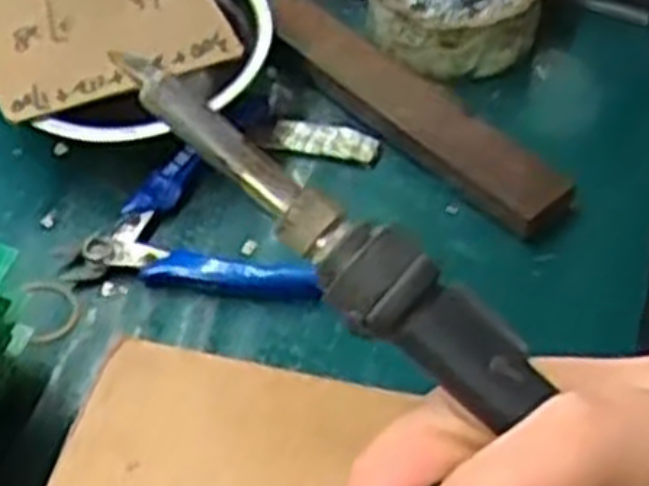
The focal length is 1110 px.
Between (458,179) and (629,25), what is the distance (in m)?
0.142

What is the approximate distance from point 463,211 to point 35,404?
0.203 metres

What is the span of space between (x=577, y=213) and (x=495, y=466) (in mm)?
320

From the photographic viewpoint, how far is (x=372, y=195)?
511 mm

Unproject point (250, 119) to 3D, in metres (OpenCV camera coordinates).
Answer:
(-0.035, -0.058, 0.536)

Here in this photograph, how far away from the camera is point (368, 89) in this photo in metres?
0.535

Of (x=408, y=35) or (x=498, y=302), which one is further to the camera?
(x=408, y=35)

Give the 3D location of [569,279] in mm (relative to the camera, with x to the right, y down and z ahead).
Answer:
(106, 16, 483)

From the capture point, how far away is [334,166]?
52.2cm

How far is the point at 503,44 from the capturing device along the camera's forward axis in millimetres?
544

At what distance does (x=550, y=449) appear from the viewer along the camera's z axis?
192 mm

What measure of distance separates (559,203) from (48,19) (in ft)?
0.813

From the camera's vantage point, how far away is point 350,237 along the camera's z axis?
21.3 cm

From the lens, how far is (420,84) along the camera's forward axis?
529 millimetres

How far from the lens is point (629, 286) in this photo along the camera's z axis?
1.600 ft

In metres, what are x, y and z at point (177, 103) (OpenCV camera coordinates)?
(-0.029, -0.027, 0.220)

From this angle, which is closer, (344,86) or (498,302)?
(498,302)

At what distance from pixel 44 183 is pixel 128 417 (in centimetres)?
15.3

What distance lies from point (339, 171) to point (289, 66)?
7.2 centimetres

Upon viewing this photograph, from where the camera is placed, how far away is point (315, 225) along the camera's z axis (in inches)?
8.51
